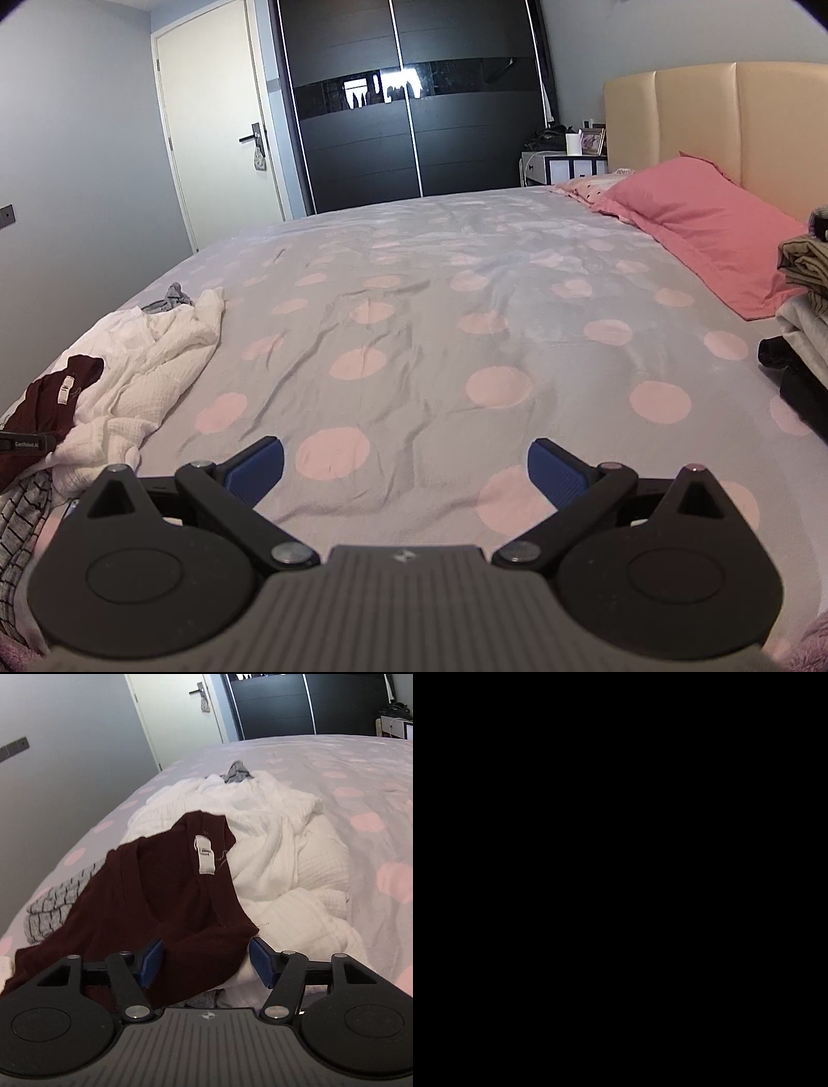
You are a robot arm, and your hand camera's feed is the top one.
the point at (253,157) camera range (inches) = 90.3
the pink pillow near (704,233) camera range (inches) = 24.8
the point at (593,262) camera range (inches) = 27.1
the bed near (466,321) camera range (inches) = 21.4
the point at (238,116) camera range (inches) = 84.1
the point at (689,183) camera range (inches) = 29.6
